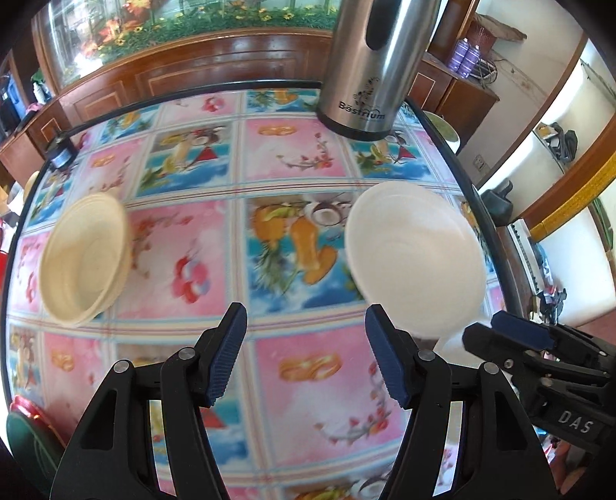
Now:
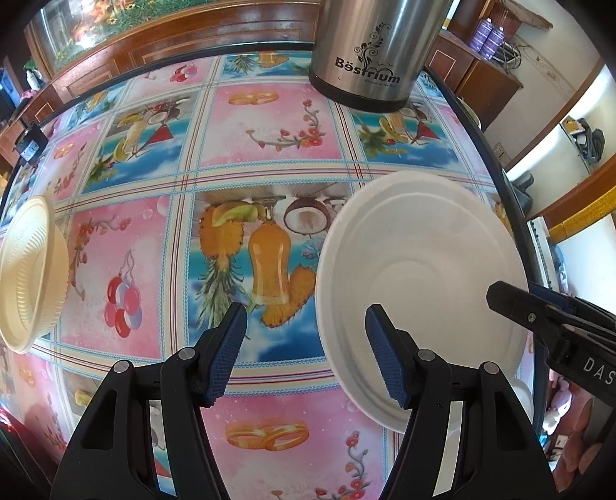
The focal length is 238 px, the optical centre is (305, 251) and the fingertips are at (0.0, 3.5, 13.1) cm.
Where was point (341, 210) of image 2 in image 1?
[349, 211]
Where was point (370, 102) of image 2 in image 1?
[363, 134]
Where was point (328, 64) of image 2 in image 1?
[332, 105]
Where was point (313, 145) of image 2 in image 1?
[326, 166]
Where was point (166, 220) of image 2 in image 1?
[225, 217]
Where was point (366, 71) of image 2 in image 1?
[361, 112]
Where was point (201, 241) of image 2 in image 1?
[255, 230]
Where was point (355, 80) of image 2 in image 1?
[353, 118]
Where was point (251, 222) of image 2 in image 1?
[290, 218]
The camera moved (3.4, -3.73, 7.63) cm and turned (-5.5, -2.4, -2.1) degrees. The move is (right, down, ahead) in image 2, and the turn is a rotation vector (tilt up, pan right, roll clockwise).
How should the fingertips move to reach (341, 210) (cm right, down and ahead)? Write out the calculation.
Match in image 1: (349, 211)
Lens distortion: too large to triangulate
Estimated depth ≈ 11.3 cm
Right of the camera = (x − centre x) × depth ÷ focal length = (341 − 305) × 11.3 ÷ 238 = 1.7 cm
Down from the camera = (y − centre y) × depth ÷ focal length = (210 − 251) × 11.3 ÷ 238 = -1.9 cm
From the fingertips = (right, down, depth) − fingertips = (1.7, -1.9, 11.3) − (0.0, 3.5, 13.1) = (1.7, -5.4, -1.8) cm
Between the fingers? no
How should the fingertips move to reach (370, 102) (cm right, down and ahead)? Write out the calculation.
Match in image 1: (363, 134)
Lens distortion: too large to triangulate
Estimated depth ≈ 20.4 cm
Right of the camera ≈ 6.7 cm
Down from the camera ≈ -15.4 cm
From the fingertips = (right, down, depth) − fingertips = (6.7, -15.4, 20.4) − (0.0, 3.5, 13.1) = (6.7, -18.9, 7.3) cm
Between the fingers? no
